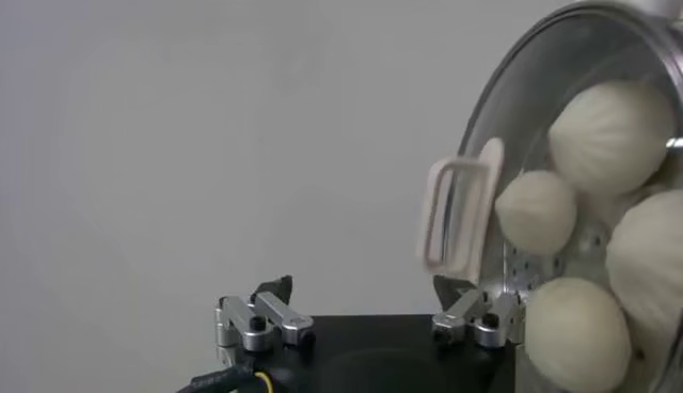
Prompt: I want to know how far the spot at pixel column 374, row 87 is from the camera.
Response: 52.4 cm

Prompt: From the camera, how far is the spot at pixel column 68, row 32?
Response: 52.6 cm

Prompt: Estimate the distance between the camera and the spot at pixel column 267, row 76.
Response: 52.6 cm

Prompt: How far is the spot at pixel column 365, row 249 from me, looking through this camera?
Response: 55.7 cm

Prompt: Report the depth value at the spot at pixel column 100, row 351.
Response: 58.9 cm

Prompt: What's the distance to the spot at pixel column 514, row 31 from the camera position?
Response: 51.3 cm

